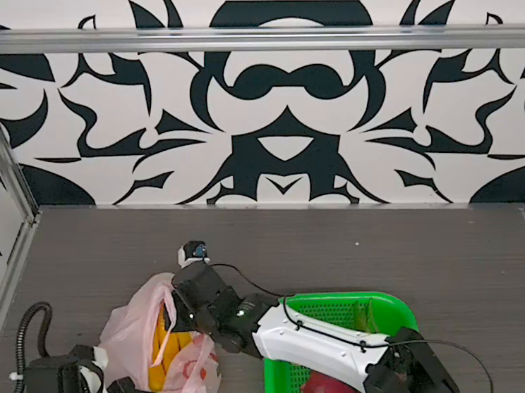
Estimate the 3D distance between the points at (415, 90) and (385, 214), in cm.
30.8
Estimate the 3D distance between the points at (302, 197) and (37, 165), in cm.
60.4
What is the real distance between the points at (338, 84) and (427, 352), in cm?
64.0
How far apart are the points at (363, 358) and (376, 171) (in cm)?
70.9
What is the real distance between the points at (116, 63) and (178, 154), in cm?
23.7
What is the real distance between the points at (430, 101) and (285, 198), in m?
0.384
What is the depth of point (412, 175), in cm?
123.9
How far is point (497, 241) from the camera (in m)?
1.216
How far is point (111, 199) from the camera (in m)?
1.280
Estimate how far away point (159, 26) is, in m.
0.954
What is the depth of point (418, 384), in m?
0.626
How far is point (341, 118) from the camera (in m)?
1.119
